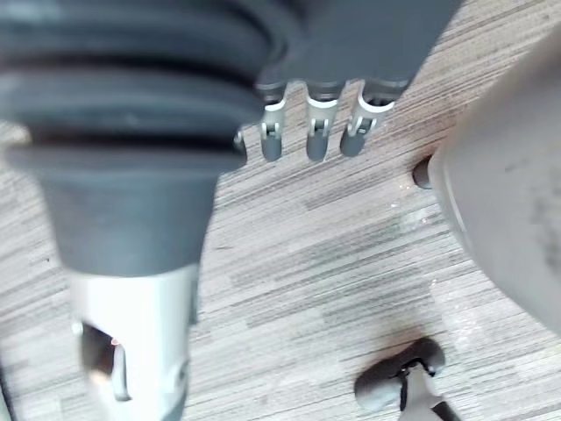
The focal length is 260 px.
point (76,380) camera distance - 67.7cm
point (404,293) camera distance - 51.2cm
point (141,385) camera distance - 7.8cm
point (539,348) camera distance - 44.7cm
point (143,291) camera distance - 6.6cm
